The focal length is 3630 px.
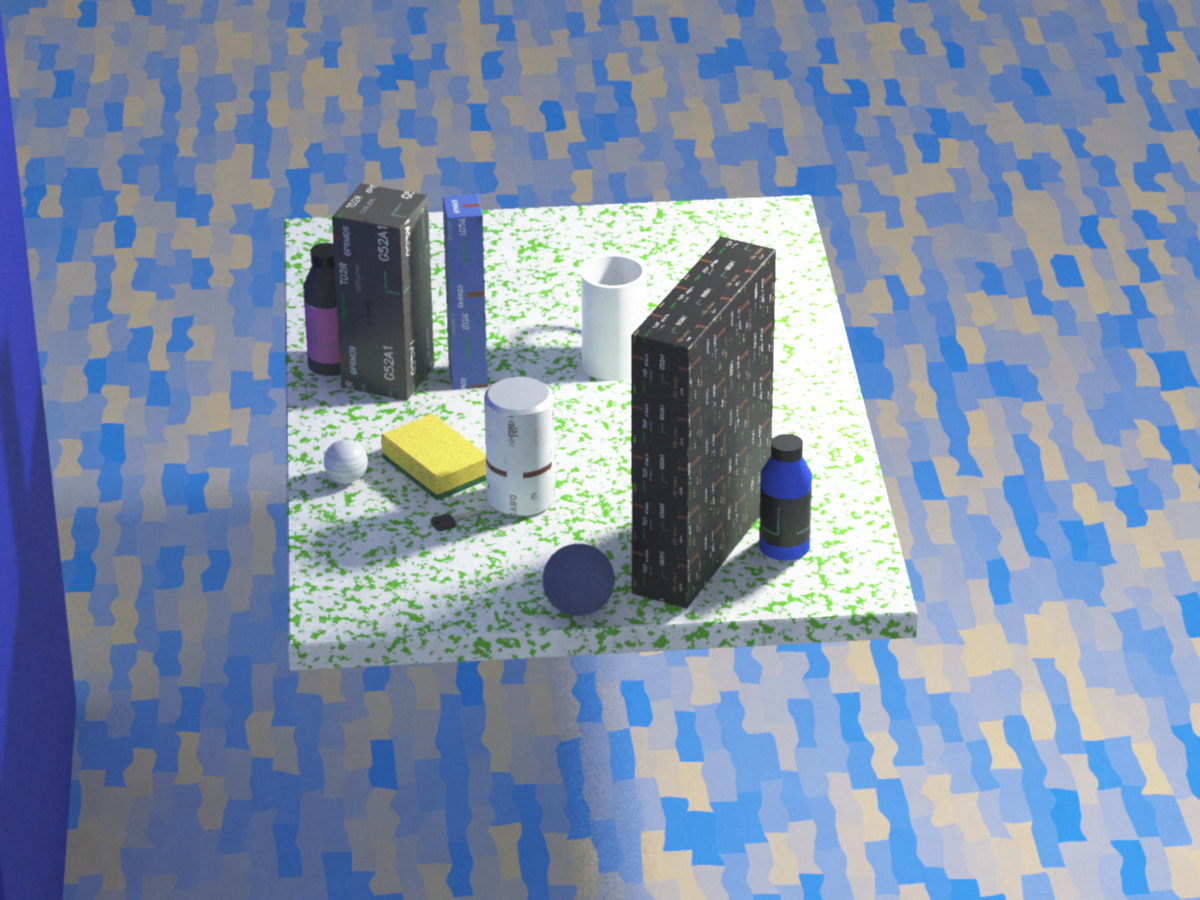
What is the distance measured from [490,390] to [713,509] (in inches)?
9.95

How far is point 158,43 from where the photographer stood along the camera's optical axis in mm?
5745

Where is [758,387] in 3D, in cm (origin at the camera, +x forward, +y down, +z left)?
(338.5, -5.8, -14.8)

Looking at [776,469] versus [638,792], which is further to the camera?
[638,792]

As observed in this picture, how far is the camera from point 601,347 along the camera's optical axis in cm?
366.3

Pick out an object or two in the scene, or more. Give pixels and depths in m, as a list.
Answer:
- box [383, 291]: 3.590 m
- sponge [434, 456]: 3.517 m

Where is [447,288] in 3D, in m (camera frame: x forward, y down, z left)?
(3.627, -0.161, 0.152)

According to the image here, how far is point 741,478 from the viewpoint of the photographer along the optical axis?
11.163 feet

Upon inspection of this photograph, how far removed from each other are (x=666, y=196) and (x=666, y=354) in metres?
2.133

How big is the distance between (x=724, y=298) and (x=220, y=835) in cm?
115.3

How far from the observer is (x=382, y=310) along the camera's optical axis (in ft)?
11.821

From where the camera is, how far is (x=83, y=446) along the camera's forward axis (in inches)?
188.12

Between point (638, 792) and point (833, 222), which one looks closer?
point (638, 792)

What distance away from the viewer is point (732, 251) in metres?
3.336

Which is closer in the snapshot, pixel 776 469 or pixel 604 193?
pixel 776 469

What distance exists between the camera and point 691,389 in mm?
3226

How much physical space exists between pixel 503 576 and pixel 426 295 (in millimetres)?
379

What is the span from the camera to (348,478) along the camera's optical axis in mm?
3511
